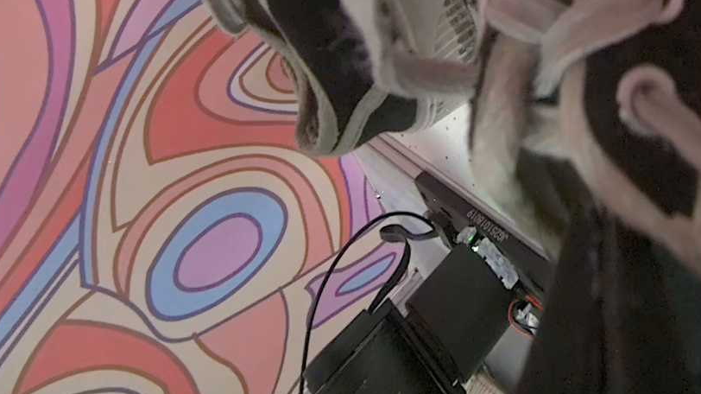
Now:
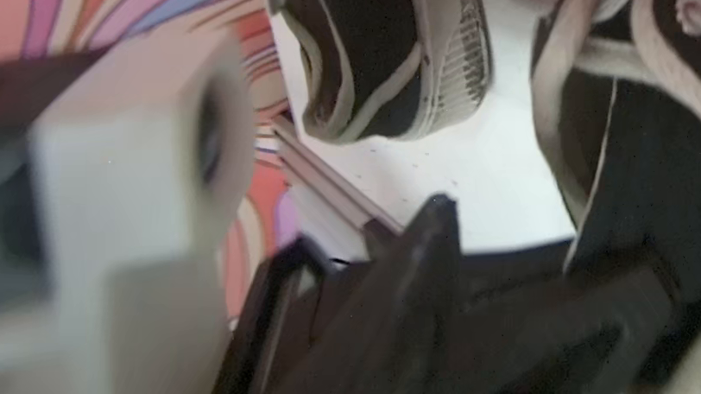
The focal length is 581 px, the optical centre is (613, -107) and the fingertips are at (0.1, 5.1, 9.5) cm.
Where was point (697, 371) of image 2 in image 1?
out of view
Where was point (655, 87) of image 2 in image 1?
[604, 207]
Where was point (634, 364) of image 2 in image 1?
out of view
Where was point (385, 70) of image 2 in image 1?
[361, 85]
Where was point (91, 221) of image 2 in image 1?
out of view
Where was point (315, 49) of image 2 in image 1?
[294, 63]
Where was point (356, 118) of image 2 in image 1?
[346, 132]
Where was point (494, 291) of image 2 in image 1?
out of view
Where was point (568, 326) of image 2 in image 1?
out of view
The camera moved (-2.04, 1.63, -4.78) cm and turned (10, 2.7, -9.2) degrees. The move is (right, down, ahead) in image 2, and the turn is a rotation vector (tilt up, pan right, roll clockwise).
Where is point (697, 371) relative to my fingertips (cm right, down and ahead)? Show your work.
In image 1: out of view, so can't triangulate
Estimated depth ≈ 14.0 cm
Right of the camera ≈ 2.0 cm
Down from the camera ≈ 10.8 cm
From the fingertips = (right, down, depth) - fingertips = (2.0, 10.8, 14.0) - (0.1, 5.1, 9.5) = (1.9, 5.7, 4.5) cm
Is that point where the fingertips would close? no
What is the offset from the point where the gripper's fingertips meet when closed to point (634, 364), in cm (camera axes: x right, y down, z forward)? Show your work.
In image 1: out of view, so can't triangulate
Estimated depth ≈ 14.2 cm
Right of the camera ≈ 0.5 cm
Down from the camera ≈ 10.7 cm
From the fingertips = (right, down, depth) - fingertips = (0.5, 10.7, 14.2) - (0.1, 5.1, 9.5) = (0.4, 5.6, 4.7) cm
Is that point where the fingertips would close? no
